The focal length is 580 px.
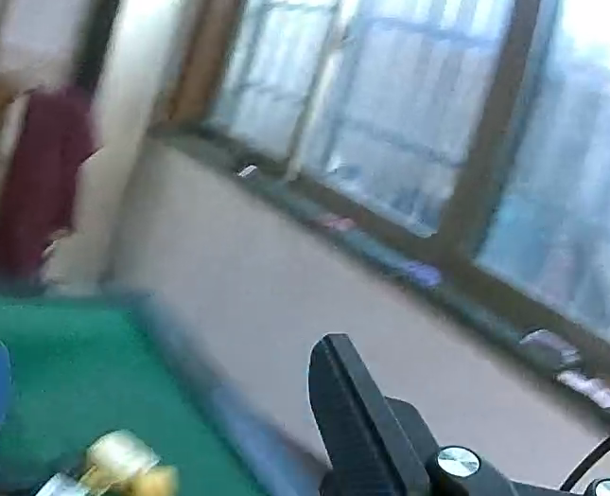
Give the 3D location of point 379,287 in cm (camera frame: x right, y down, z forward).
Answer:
(18.9, 9.8, 144.6)

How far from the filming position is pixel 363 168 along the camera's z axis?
1.74m

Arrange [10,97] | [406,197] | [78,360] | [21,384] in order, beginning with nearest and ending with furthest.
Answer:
[21,384] < [78,360] < [10,97] < [406,197]

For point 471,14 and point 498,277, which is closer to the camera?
point 498,277

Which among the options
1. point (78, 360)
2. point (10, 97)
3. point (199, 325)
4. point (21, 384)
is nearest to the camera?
point (21, 384)

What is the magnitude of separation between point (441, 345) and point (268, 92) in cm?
121.8

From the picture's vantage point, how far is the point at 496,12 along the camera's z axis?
138.3cm

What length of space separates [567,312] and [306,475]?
2.641ft

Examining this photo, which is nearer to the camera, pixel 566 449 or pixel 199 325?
pixel 566 449

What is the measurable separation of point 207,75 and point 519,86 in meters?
1.26

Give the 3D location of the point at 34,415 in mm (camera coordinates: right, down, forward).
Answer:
(-277, 184, 551)

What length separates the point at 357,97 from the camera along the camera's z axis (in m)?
1.76

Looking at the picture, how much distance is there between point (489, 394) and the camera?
1.21m

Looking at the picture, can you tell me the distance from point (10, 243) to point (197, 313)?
0.75 metres

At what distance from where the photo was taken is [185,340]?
86.2cm

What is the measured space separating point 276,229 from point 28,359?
1104 millimetres

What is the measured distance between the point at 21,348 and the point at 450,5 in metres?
1.39

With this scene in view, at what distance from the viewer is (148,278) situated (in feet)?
6.83

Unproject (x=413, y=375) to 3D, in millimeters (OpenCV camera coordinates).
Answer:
(267, 299, 1350)

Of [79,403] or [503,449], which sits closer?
[79,403]

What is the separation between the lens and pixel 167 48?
1984 millimetres

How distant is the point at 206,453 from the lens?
0.62 metres

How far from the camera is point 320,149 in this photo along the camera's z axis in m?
1.81
